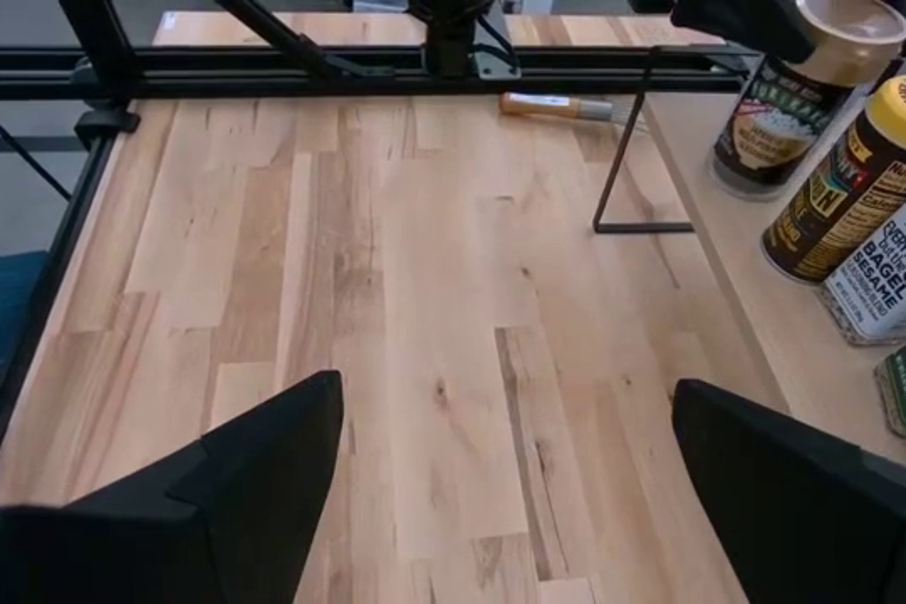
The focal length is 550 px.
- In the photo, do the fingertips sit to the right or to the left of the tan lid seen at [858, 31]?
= left
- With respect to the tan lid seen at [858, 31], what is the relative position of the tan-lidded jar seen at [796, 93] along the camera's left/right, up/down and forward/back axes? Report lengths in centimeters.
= left: 2.0; down: 2.5; forward: 2.0
